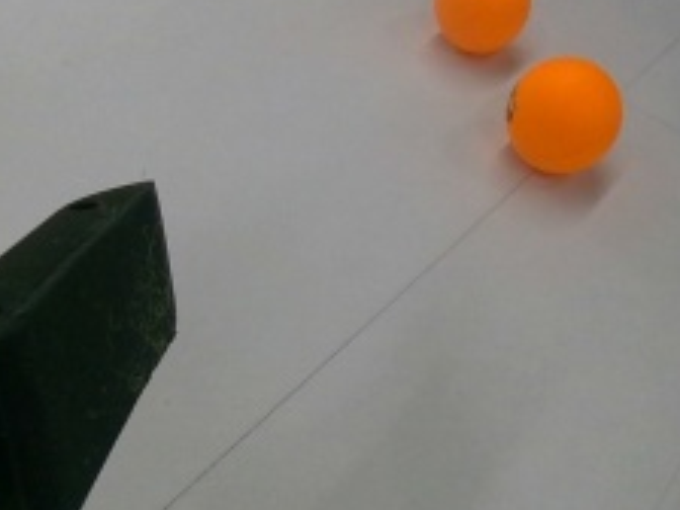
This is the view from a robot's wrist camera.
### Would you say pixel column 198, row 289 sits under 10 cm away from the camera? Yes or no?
No.

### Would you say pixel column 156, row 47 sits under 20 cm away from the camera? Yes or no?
No.

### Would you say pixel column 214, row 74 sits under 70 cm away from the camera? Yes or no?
Yes.

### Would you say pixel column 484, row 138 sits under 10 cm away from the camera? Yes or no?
No.

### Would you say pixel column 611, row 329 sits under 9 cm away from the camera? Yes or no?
No.

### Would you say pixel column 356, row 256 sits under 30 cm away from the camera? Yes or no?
Yes.

